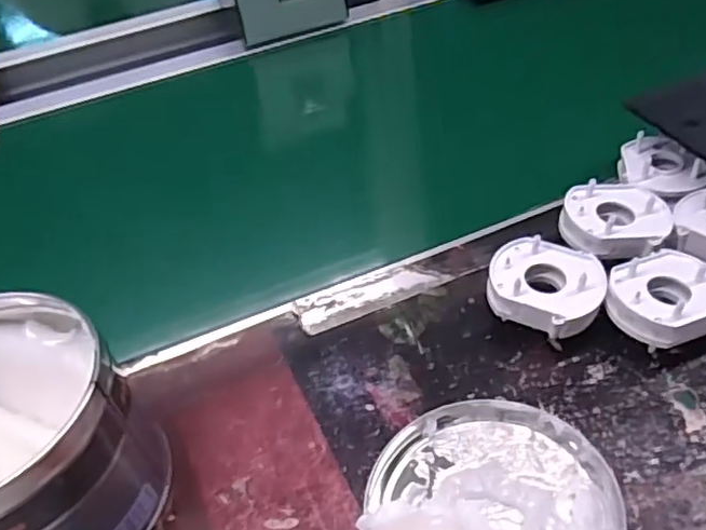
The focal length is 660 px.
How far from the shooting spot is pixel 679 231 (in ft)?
1.41

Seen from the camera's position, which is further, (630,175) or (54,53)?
(54,53)

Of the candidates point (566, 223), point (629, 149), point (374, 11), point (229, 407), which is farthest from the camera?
point (374, 11)

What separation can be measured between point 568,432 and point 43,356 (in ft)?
0.95

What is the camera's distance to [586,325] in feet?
1.31

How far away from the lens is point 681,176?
478mm

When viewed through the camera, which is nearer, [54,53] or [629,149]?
[629,149]

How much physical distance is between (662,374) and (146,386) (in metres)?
0.32

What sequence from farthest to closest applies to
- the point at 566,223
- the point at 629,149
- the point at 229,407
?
1. the point at 629,149
2. the point at 566,223
3. the point at 229,407

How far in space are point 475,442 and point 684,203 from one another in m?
0.23

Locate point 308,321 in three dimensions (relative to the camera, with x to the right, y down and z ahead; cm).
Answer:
(-3.0, 4.0, 44.9)

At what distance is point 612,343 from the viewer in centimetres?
40.2

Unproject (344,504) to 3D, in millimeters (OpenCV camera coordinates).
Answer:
(-4, 131, 347)

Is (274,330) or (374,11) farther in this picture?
(374,11)

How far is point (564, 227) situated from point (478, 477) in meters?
0.19

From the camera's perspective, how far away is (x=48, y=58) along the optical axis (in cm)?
85.8

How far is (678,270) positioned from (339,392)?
22.2cm

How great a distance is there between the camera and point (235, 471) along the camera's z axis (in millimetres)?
370

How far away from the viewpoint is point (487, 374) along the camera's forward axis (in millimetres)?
397

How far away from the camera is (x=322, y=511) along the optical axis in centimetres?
34.6

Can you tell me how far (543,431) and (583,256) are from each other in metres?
0.12

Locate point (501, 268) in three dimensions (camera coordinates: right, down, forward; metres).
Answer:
(0.094, 0.003, 0.413)

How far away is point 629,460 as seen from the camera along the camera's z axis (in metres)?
0.34
